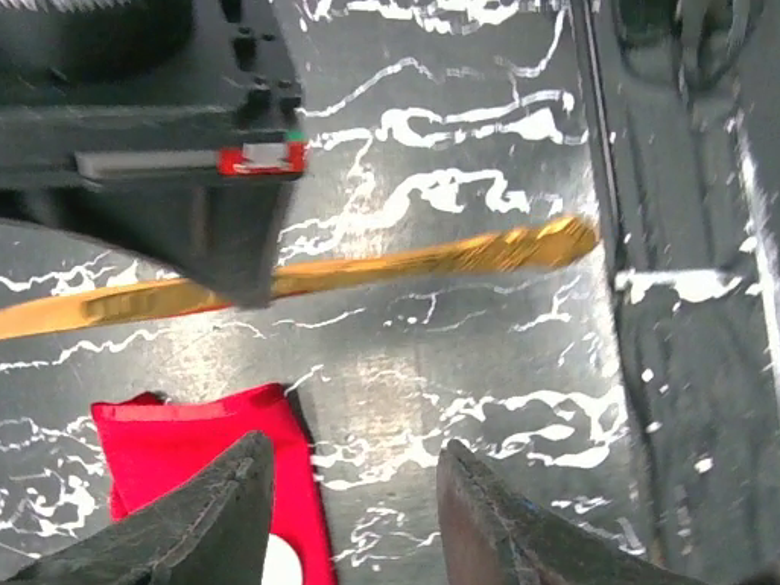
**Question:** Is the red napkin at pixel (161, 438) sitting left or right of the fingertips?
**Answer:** left

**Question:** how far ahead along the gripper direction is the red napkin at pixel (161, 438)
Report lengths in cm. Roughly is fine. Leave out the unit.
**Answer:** 11

